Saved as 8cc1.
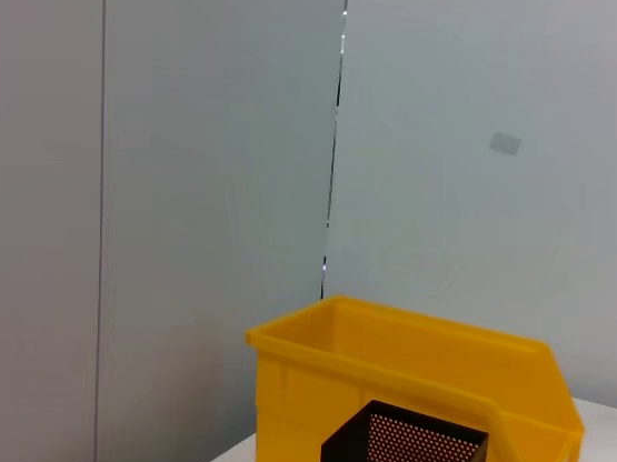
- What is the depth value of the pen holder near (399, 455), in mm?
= 409
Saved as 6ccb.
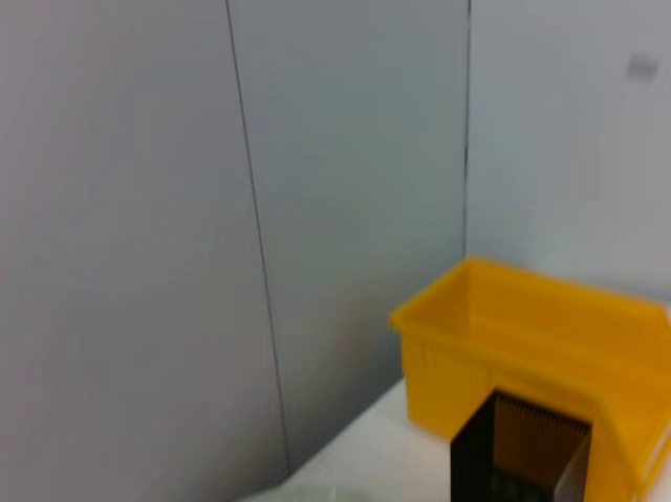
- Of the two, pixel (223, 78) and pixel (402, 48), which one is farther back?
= pixel (402, 48)
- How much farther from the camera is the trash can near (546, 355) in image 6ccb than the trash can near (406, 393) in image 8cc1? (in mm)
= 182
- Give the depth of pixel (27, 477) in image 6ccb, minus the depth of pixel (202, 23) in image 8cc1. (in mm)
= -137
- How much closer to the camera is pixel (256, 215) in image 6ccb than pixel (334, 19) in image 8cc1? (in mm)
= 238
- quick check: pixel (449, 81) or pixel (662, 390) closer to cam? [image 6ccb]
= pixel (662, 390)
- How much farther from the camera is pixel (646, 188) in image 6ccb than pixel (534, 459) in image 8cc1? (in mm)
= 234
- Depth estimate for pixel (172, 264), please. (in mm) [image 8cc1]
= 557
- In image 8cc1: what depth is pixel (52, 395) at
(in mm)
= 457
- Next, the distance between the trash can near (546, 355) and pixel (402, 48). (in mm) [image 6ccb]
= 343
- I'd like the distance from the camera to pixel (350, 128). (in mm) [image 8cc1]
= 817
